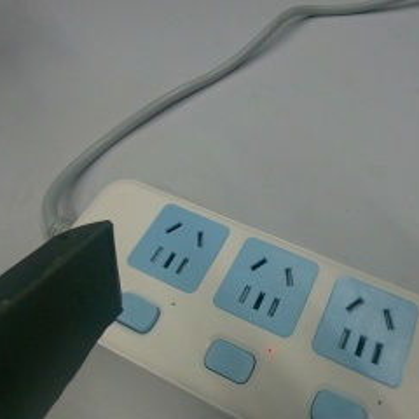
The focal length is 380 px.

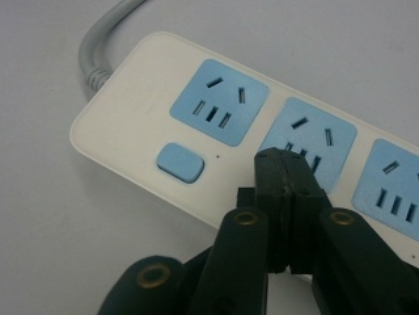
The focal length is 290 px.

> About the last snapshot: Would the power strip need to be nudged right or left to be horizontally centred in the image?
right
